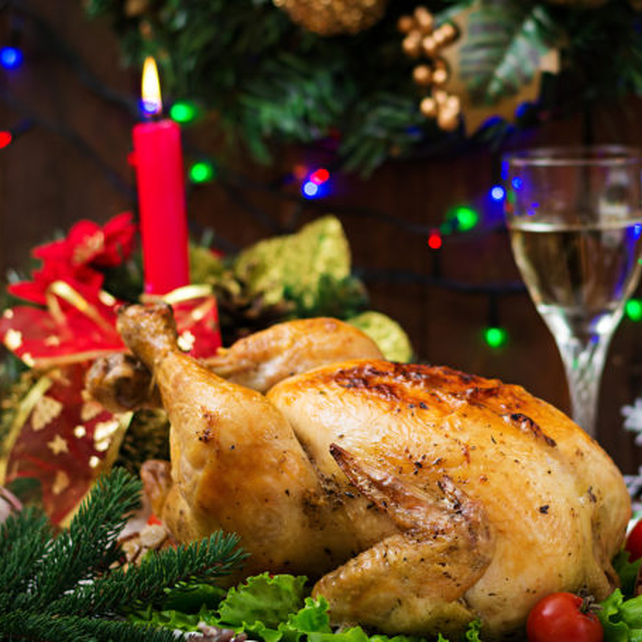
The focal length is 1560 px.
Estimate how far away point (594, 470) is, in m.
0.630
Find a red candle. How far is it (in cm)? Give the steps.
Location: (161, 192)
Endpoints: (150, 57), (170, 291)
Span in the image = sqrt((170 - 150)**2 + (291 - 57)**2) = 235 px
True span ~ 11.5 cm
Depth = focal length * true span / span in the image = 1560 * 11.5 / 235 = 76.3 cm
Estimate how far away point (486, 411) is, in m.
0.624
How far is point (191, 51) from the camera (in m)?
1.014
